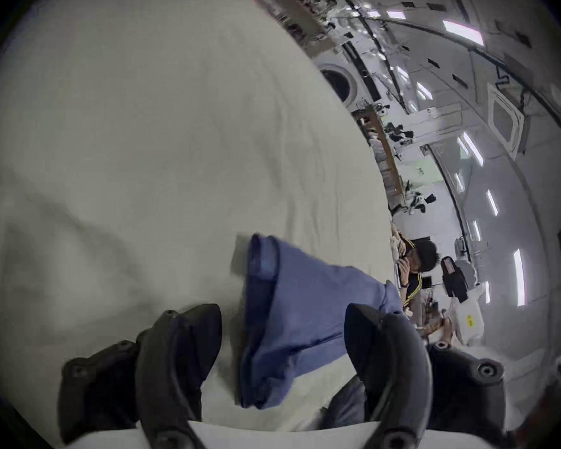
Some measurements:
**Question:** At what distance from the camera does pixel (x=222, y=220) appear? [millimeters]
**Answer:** About 123mm.

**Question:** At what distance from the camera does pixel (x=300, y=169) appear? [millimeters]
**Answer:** About 229mm.

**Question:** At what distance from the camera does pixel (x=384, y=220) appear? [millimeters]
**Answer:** About 835mm.

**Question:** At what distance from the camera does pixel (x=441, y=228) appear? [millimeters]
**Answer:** About 3760mm.

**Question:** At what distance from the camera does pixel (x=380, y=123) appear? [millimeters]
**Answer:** About 1374mm.

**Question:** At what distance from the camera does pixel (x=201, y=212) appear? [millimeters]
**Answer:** About 111mm.

